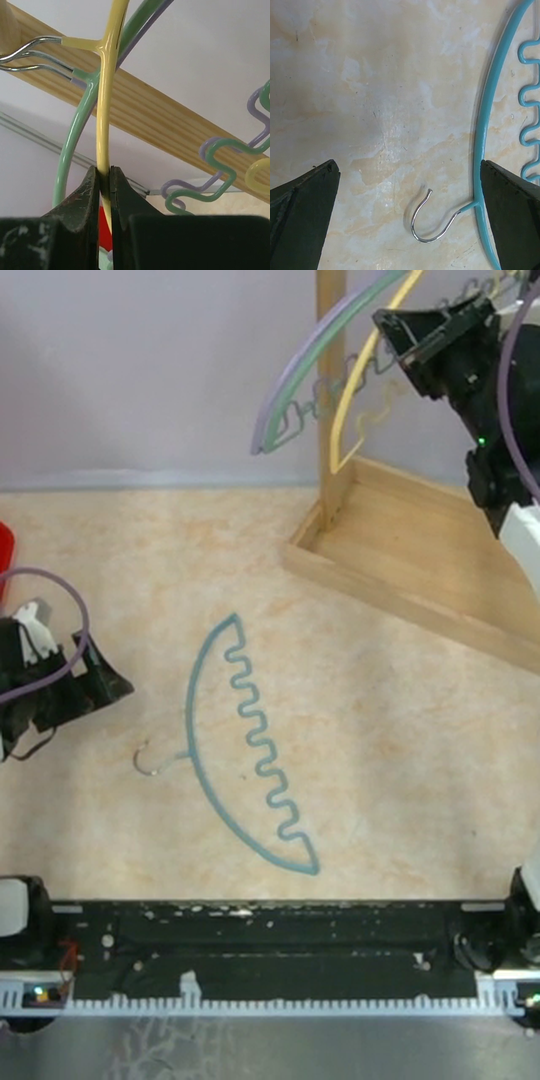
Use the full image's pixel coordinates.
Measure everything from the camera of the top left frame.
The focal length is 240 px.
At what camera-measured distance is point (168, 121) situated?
23.1 cm

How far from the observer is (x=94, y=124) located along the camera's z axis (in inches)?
25.68

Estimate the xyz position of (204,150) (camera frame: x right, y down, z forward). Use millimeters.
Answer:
(68, 15, 247)

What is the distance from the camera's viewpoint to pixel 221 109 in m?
0.44

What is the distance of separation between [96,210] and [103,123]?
49 mm

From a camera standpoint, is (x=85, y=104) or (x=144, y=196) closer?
(x=85, y=104)

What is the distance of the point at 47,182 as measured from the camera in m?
0.81

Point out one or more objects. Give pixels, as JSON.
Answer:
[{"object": "yellow hanger", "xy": [103, 112]}]

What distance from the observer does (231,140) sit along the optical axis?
25.2 centimetres

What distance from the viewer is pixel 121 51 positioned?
0.13 m

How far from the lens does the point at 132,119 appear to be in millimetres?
220

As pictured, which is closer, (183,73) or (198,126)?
(198,126)

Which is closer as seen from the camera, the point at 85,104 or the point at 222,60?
the point at 85,104

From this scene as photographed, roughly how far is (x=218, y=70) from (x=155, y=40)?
10.3 cm

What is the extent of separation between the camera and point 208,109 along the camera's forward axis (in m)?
0.45

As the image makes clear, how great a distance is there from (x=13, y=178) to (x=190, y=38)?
0.69 m

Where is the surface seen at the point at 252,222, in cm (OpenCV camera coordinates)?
(1.6, 1.2, 3.5)

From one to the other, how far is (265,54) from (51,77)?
27.8 cm
